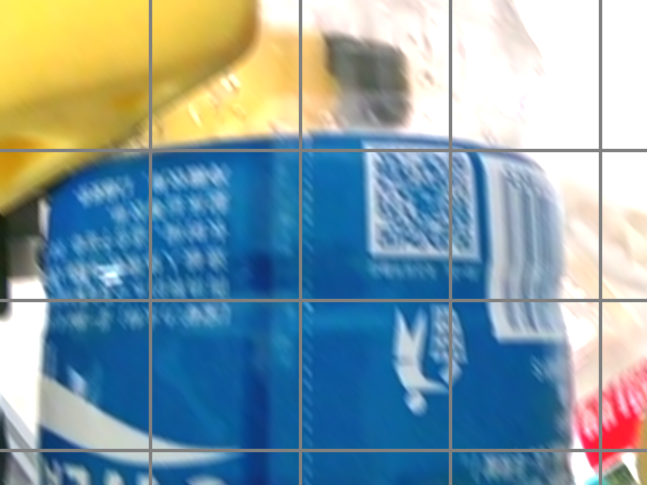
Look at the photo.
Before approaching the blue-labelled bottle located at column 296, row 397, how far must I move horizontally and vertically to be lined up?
Left by 0.2 centimetres and up by 1.9 centimetres.

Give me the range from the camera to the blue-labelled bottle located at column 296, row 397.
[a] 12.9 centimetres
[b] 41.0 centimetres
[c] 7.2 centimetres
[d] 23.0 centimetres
[c] 7.2 centimetres

